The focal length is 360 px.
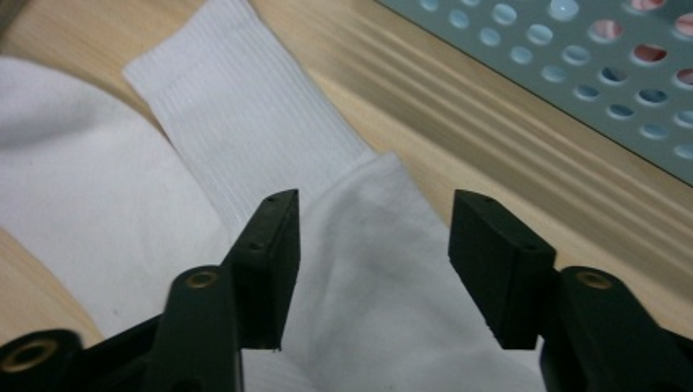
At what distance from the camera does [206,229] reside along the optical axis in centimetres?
16.5

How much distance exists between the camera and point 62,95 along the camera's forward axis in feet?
0.578

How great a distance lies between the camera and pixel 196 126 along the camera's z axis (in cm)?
17.1

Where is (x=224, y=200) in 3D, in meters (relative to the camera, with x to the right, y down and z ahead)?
(-0.057, 0.002, 0.166)

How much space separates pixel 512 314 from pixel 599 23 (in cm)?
10.1

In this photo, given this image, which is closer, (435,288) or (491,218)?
(491,218)

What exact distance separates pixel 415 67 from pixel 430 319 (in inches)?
4.61

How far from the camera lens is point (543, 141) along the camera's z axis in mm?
164

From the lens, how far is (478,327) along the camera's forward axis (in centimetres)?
15.5

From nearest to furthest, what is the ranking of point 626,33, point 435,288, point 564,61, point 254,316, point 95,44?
point 254,316
point 626,33
point 564,61
point 435,288
point 95,44

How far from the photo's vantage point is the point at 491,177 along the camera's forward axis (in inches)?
6.43

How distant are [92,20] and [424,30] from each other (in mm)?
169

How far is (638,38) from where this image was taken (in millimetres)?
109

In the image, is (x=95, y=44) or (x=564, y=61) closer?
(x=564, y=61)

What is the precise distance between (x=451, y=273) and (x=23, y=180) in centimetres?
20.8

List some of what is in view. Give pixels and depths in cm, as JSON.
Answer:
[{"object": "white fabric", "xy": [368, 214], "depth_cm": 16.3}, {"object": "ribbed cuff", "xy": [237, 106], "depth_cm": 17.2}]

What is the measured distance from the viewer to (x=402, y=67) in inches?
6.74

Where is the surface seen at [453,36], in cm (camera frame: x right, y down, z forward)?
(4.9, -7.3, 16.2)
